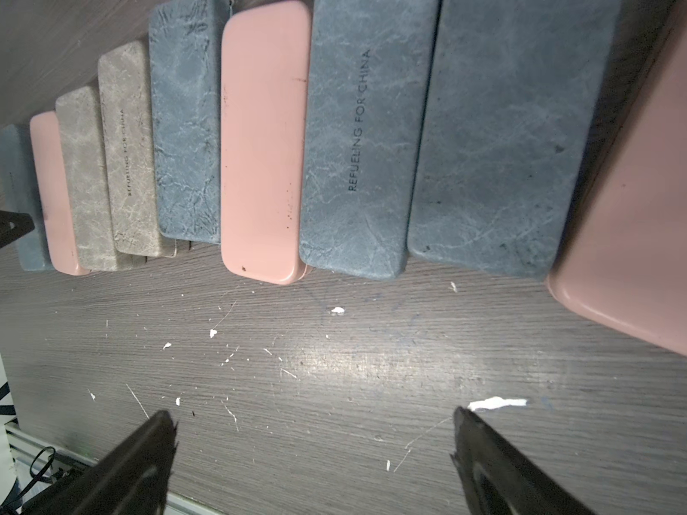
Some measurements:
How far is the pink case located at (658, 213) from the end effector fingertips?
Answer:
Around 147 millimetres to the pink case located at (658, 213).
